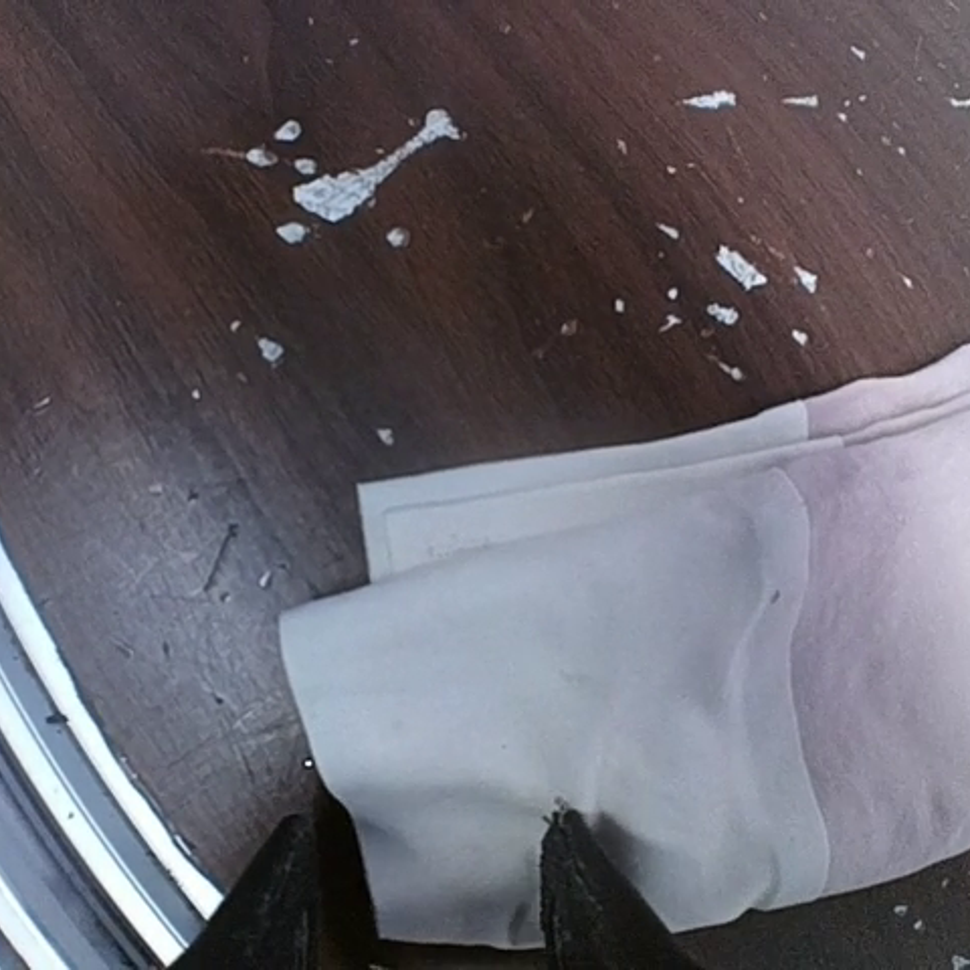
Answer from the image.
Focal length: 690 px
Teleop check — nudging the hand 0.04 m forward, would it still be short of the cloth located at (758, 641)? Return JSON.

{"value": false}

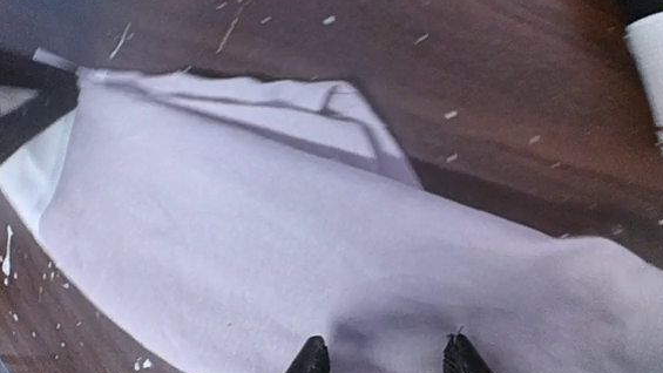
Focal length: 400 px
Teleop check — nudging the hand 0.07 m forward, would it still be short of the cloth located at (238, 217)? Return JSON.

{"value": false}

